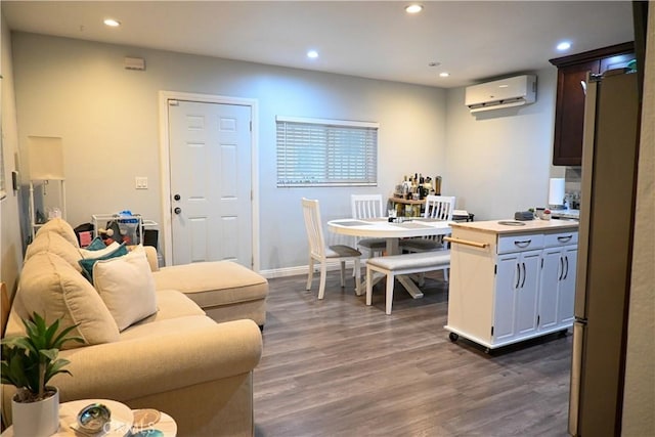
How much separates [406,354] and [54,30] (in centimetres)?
409

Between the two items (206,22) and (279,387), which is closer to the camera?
(279,387)

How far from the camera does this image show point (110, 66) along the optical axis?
170 inches

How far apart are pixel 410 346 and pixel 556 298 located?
1166mm

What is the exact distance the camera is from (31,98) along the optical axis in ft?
13.1

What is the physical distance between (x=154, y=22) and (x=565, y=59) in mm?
4137

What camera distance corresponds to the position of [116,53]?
4.32 metres

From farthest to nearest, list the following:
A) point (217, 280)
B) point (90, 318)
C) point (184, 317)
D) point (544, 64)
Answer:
point (544, 64) → point (217, 280) → point (184, 317) → point (90, 318)

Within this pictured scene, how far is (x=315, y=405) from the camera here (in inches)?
95.2

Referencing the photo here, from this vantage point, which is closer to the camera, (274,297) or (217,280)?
(217,280)

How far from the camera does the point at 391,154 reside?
6117 mm

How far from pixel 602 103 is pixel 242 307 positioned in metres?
2.64

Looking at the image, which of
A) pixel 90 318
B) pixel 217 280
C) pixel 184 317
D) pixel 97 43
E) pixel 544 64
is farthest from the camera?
pixel 544 64

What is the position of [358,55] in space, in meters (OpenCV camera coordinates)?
(0.33, -1.74, 4.63)

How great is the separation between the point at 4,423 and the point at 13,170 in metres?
2.59

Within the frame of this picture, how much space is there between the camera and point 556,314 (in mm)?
3326

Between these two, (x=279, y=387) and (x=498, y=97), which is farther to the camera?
(x=498, y=97)

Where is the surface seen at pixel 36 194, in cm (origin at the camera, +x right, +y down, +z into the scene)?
(-272, -22, 406)

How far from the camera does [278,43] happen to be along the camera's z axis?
4.20 m

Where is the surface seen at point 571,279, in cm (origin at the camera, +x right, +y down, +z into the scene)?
(189, 48, 336)

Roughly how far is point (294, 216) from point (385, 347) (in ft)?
8.36

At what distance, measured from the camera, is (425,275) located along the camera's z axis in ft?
18.2

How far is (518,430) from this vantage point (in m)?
2.20
